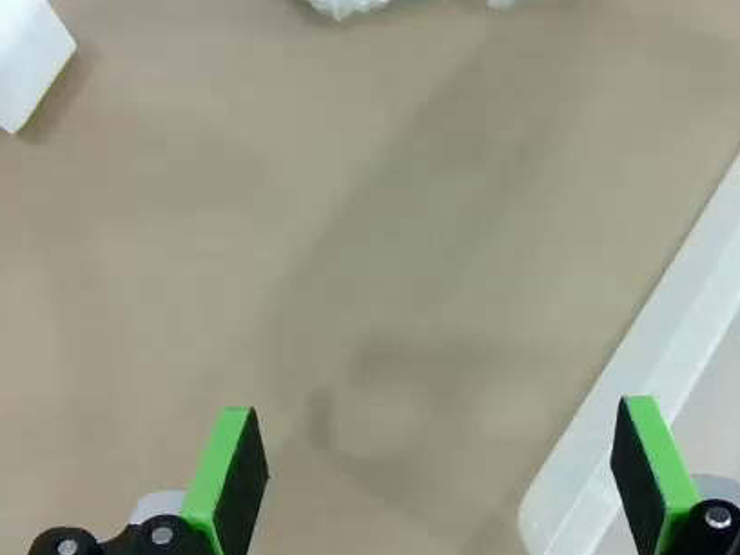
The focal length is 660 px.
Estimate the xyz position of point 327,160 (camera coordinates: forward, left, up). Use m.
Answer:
(0.268, 0.018, 0.048)

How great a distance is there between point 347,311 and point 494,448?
3.25 inches

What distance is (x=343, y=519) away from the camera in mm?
258

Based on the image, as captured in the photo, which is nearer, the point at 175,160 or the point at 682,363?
the point at 682,363

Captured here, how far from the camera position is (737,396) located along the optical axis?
27.0cm

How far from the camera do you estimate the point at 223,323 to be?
0.261 metres

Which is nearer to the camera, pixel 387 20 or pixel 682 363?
pixel 682 363

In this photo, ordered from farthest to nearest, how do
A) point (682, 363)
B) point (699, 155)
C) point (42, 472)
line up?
point (699, 155) → point (42, 472) → point (682, 363)

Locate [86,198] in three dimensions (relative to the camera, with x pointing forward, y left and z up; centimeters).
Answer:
(26.0, 12.0, 3.1)

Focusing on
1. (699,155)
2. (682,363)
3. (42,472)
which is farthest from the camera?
(699,155)

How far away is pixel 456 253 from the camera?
26.8 centimetres

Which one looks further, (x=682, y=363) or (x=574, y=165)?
(x=574, y=165)

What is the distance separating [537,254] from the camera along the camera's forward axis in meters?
0.270

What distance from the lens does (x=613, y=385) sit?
0.800 feet

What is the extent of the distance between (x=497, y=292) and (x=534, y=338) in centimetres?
2.4

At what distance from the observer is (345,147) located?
0.882 ft

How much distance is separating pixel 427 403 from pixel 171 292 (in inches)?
4.40

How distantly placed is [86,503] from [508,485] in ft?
0.581

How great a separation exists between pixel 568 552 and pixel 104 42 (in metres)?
0.267

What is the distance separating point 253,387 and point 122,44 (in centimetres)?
15.8

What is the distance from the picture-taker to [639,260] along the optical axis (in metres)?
0.273

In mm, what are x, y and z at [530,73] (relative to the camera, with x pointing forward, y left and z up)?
(276, -70, 90)

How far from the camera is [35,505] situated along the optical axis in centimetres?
24.9
